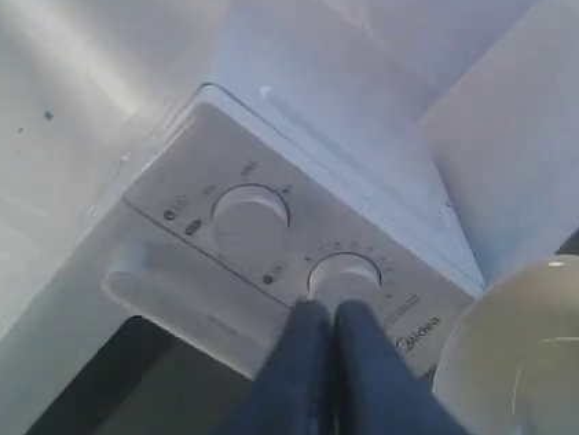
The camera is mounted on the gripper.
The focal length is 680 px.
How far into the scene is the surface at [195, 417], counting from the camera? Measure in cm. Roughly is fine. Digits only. 52
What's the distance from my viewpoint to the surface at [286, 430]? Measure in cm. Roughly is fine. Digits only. 8
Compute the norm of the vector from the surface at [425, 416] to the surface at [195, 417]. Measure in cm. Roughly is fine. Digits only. 46
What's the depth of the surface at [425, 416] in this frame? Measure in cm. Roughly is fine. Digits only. 8
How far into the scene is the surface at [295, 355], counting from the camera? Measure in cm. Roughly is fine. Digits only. 10
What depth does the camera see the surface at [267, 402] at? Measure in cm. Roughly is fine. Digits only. 8
